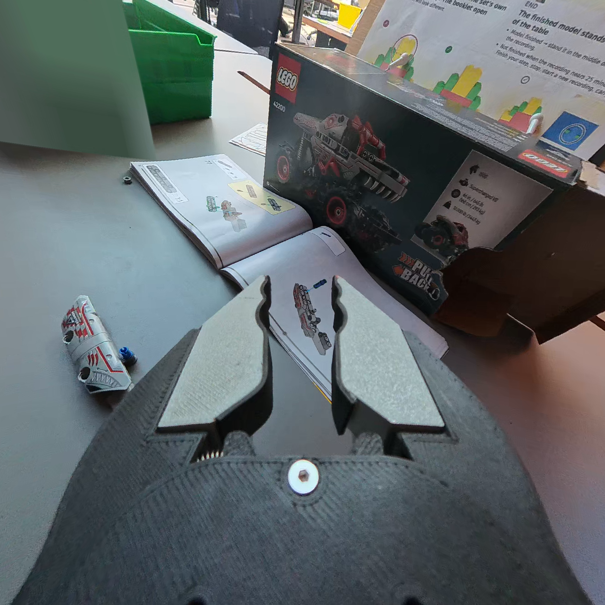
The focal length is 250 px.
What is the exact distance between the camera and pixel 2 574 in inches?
4.43

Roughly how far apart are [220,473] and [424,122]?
232 mm

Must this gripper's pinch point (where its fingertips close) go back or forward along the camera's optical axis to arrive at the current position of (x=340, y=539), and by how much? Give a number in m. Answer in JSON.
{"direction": "back", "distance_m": 0.111}

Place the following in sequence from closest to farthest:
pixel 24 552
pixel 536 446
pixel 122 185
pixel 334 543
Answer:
pixel 334 543
pixel 24 552
pixel 536 446
pixel 122 185

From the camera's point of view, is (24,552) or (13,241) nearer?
(24,552)

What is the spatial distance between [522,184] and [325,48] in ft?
0.80

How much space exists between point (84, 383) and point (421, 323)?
26.9 cm

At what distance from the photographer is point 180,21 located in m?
0.39

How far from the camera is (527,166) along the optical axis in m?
0.16

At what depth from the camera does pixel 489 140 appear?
0.17m

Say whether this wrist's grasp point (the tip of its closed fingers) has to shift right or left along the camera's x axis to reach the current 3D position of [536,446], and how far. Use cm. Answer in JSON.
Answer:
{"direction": "right", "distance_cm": 18.3}

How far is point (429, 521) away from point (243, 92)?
28.05 inches

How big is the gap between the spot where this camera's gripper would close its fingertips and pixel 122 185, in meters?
0.27

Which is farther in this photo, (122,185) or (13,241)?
(122,185)

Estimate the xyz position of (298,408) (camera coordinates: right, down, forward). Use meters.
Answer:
(-0.003, 0.075, 0.180)

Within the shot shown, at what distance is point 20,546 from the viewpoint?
0.12 metres

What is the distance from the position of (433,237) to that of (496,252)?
0.09m

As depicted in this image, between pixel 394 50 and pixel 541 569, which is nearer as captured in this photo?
pixel 541 569

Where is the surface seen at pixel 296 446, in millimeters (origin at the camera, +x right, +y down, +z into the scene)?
(-4, 94, 165)

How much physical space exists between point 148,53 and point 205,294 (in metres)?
0.34

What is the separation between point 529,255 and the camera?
0.24 m

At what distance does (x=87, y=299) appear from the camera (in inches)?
7.15

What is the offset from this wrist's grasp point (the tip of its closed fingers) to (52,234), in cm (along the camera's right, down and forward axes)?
(-22.3, -4.7, 7.5)

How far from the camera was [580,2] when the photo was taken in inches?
8.78

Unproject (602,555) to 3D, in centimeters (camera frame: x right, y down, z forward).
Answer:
(19.2, 16.2, 16.3)

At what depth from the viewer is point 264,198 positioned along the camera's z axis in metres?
0.31

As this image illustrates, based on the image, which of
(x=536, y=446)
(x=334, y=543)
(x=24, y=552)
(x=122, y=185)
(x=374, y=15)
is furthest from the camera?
(x=374, y=15)
